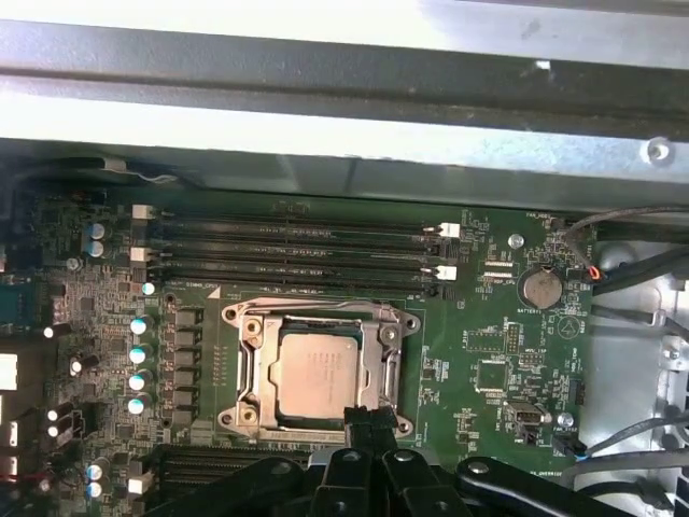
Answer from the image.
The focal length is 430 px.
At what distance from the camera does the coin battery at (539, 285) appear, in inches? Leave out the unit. 8.8
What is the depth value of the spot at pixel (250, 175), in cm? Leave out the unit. 18.5
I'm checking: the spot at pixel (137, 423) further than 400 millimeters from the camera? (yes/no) no
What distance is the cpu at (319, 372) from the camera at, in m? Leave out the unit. 0.220
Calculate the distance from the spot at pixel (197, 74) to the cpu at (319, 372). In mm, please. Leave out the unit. 174
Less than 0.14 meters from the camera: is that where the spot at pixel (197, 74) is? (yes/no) yes
